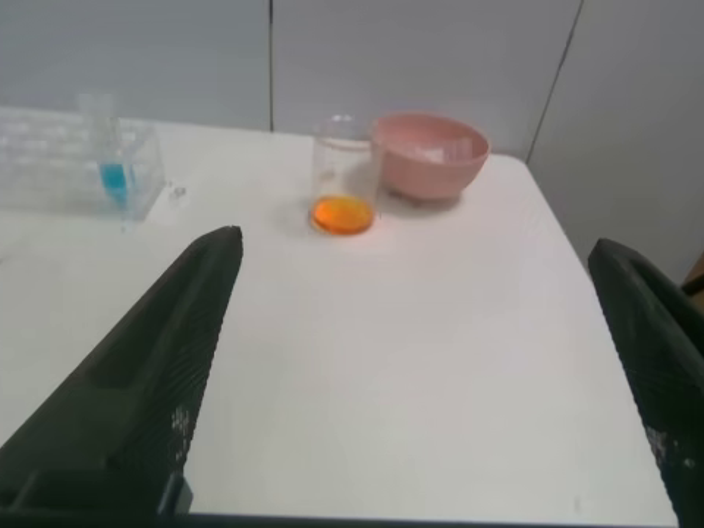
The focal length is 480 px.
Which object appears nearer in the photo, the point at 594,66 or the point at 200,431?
the point at 200,431

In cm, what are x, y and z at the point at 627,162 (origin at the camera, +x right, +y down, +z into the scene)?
(43.7, -16.2, 73.2)

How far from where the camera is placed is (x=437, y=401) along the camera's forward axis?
36.3 cm

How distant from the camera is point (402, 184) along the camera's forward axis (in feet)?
1.854

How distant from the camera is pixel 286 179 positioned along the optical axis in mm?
614

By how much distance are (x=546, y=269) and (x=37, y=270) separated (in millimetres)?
507

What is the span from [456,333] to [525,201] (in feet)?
0.916

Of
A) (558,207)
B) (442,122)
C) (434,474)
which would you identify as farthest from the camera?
(558,207)

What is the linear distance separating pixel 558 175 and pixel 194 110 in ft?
1.864

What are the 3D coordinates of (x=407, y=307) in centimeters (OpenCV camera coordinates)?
(5.2, 4.1, 44.5)

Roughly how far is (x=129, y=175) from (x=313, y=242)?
202mm

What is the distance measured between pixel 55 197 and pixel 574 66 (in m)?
0.669

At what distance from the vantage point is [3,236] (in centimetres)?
49.0

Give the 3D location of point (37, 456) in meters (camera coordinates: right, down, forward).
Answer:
(-0.042, 0.026, 0.065)

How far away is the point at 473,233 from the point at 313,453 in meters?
0.327

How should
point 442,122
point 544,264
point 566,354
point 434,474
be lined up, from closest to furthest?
point 434,474 → point 566,354 → point 544,264 → point 442,122

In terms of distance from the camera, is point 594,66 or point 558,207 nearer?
point 594,66

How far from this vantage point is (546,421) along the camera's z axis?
0.355 m

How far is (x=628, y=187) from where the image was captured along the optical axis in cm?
76.0

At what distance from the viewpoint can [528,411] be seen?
36.1 cm

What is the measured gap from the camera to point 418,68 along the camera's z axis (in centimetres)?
65.5

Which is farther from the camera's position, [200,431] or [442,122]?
[442,122]

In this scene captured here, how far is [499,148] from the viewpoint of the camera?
0.727 meters
